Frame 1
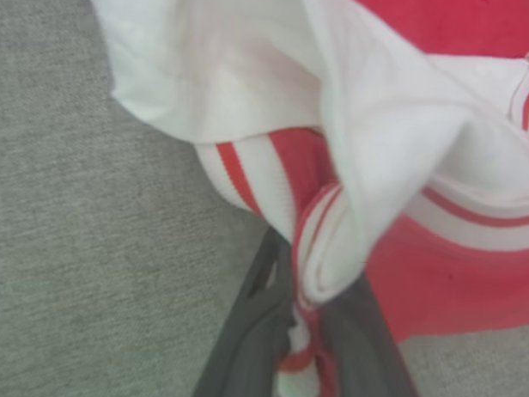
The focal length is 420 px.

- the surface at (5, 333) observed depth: 5.0 inches
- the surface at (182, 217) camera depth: 5.4 inches
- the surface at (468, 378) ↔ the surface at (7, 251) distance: 6.1 inches
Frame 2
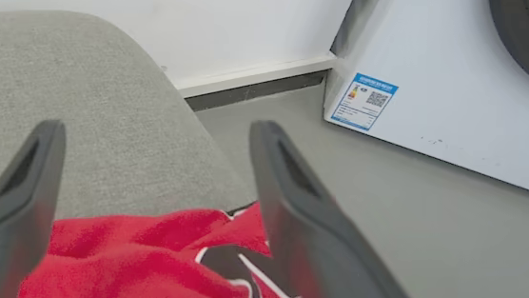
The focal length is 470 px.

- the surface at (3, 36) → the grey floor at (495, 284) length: 29.0 inches
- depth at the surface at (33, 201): 3.1 inches
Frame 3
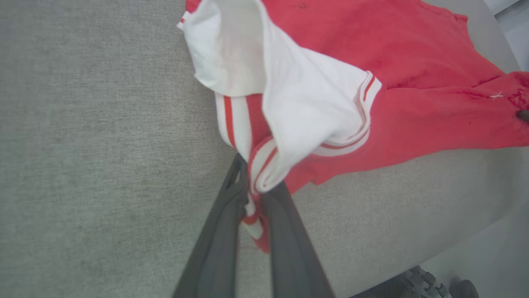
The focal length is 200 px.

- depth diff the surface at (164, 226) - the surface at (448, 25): -6.0 inches
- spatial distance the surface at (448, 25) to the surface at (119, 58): 17.2 inches
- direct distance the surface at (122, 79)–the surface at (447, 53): 15.5 inches
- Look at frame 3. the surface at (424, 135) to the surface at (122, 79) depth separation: 3.1 inches
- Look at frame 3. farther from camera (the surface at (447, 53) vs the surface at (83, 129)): the surface at (447, 53)
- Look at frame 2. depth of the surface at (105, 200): 9.7 inches
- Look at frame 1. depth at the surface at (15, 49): 5.6 inches
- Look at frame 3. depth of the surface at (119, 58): 5.9 inches
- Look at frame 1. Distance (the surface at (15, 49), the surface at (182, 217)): 3.0 inches
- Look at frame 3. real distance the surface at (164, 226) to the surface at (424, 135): 11.0 inches
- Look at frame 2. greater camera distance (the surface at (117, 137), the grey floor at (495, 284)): the grey floor at (495, 284)
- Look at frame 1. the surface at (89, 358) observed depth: 5.1 inches
